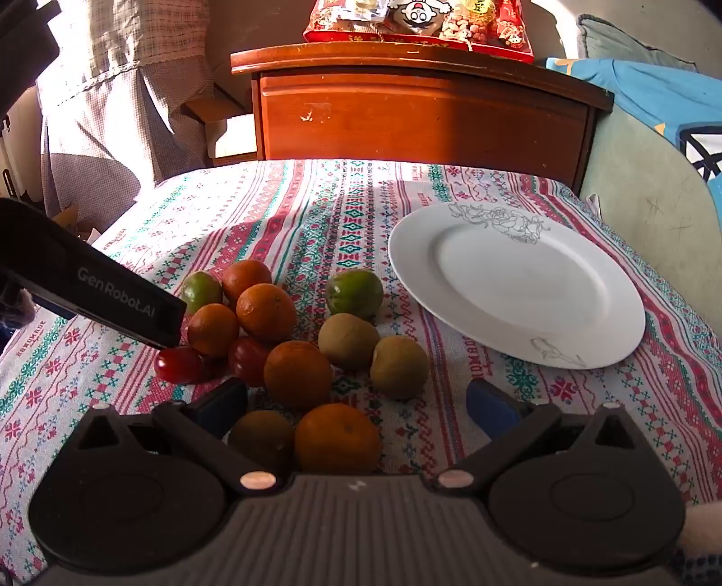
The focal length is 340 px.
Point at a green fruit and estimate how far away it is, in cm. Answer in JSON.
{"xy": [354, 291], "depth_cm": 17.9}
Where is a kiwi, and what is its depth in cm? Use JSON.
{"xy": [400, 367], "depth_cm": 14.1}
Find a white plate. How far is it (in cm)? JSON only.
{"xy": [510, 277], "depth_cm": 22.2}
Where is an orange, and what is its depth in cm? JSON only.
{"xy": [337, 440], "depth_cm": 11.0}
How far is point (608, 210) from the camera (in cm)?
32.6
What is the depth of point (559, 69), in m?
0.391
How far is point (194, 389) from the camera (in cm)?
15.1
